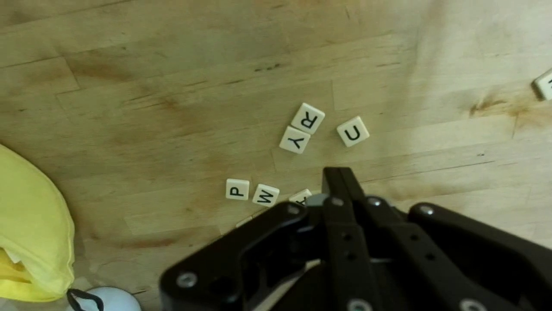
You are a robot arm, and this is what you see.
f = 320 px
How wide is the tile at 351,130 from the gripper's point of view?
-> 1.9 cm
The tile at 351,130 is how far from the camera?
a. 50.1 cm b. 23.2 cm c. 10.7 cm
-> b
